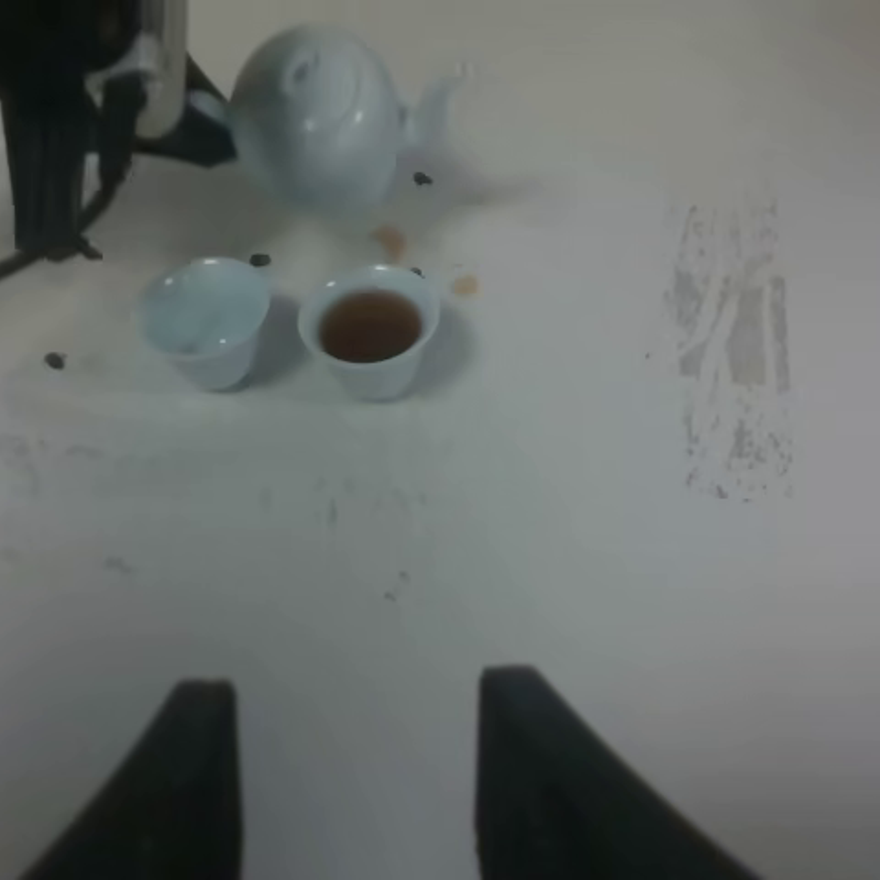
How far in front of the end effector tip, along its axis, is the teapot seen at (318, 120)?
0.348 m.
